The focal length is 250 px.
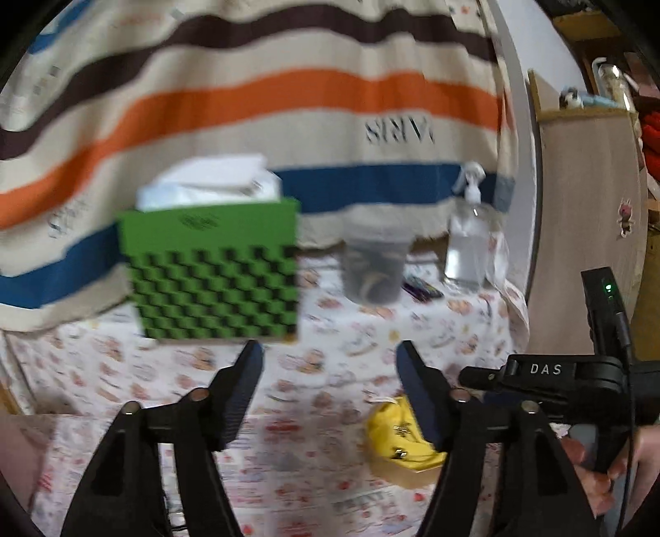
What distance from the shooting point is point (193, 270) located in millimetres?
206

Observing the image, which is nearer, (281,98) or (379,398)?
(281,98)

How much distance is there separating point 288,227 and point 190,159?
0.205 metres

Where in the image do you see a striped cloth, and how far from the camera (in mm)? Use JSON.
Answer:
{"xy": [289, 103], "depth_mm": 271}

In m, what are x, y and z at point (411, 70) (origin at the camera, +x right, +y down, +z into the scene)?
(0.119, -0.305, 0.264)

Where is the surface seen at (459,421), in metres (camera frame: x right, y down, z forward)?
(0.039, 0.043, 0.061)

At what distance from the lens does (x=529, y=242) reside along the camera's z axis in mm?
353

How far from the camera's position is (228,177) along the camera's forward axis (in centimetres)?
22.1

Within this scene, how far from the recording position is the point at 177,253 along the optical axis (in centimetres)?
19.7

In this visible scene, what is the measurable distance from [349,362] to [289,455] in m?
0.141

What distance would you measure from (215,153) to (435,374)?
35.9 cm

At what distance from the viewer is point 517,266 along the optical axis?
1.246 ft

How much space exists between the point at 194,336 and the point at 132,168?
0.696ft

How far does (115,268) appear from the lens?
0.797ft

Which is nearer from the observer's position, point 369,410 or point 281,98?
point 281,98

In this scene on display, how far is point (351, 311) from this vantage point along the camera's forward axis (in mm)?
308

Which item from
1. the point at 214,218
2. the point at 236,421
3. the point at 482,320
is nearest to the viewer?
the point at 236,421

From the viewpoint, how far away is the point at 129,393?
25.1 cm

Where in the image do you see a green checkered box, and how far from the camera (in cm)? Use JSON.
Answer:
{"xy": [215, 273], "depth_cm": 21.2}

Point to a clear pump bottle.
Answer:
(470,244)

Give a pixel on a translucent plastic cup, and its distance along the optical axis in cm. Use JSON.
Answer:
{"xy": [373, 269], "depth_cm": 30.9}
